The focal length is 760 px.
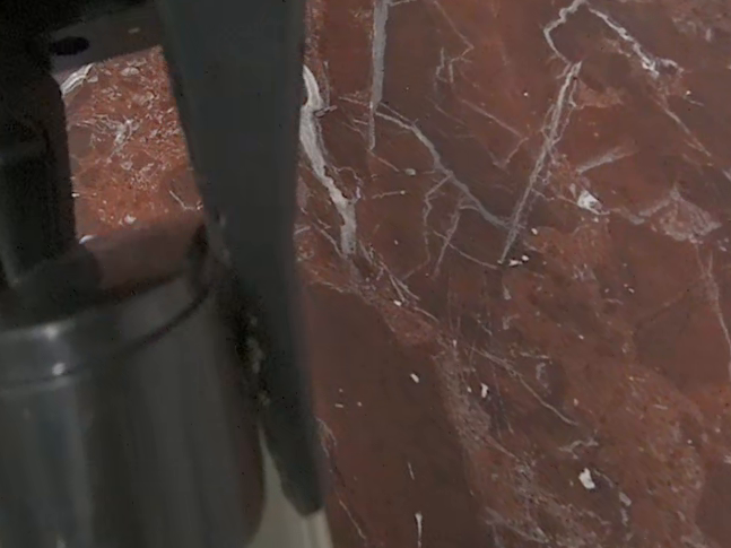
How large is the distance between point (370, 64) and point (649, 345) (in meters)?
0.176

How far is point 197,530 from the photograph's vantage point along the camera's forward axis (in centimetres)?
7.1

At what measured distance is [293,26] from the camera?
3.17 inches

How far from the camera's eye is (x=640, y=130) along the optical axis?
0.405 m

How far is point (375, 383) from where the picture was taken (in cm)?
30.3

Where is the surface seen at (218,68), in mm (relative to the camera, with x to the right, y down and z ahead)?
(-16, -21, 80)

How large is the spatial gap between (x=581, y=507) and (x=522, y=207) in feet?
0.405

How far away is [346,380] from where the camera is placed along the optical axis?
30.1cm

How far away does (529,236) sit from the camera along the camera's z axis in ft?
1.165

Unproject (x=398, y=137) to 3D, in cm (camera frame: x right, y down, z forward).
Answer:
(1.3, -6.3, 37.4)

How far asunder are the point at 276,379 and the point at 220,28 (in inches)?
1.51

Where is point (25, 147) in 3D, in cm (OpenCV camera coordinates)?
(-5.7, -1.9, 11.7)

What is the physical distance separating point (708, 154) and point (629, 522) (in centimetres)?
18.7

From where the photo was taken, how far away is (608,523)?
292 millimetres

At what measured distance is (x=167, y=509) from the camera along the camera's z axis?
0.069m

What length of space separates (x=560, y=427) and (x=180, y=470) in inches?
10.06

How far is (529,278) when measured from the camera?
0.343 m
